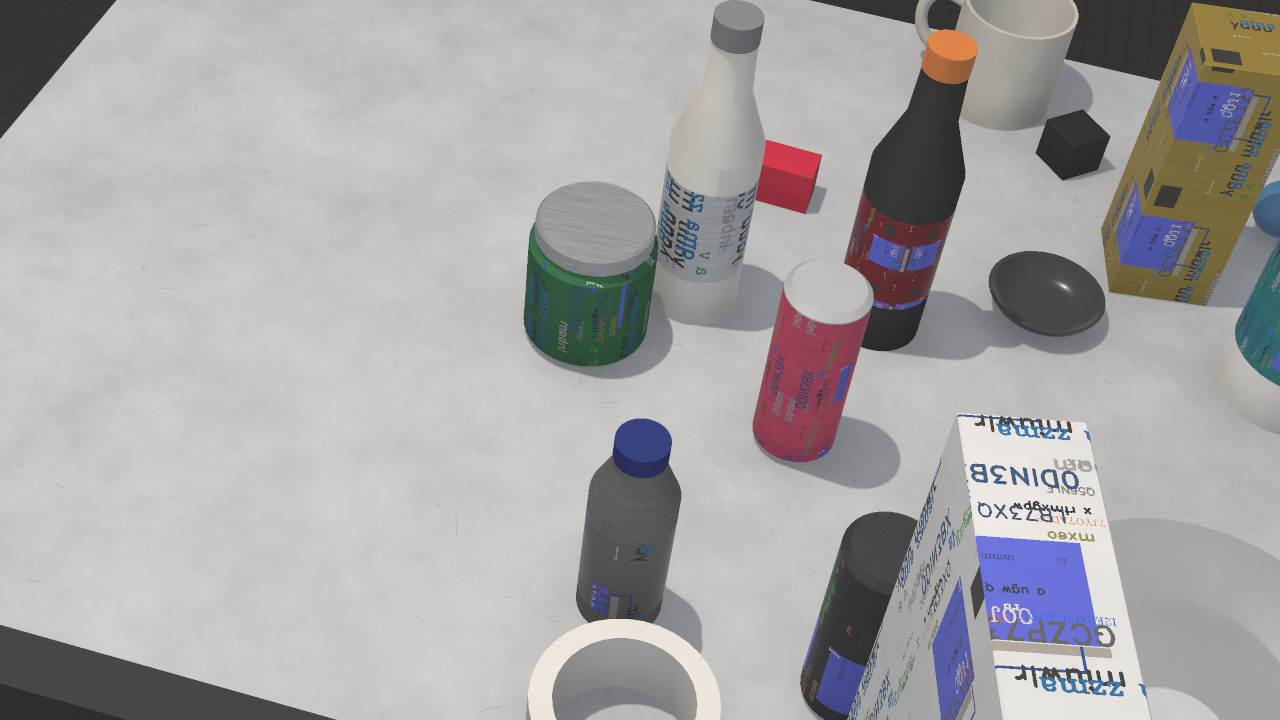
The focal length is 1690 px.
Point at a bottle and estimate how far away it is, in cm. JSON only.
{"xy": [913, 194], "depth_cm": 103.9}
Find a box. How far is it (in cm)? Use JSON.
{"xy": [1197, 158], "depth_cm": 110.9}
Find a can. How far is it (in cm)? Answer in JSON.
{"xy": [811, 359], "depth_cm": 99.1}
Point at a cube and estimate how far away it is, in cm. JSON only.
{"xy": [1072, 144], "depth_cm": 126.0}
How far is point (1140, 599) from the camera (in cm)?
101.3
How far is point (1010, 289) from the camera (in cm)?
118.7
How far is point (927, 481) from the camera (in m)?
1.06
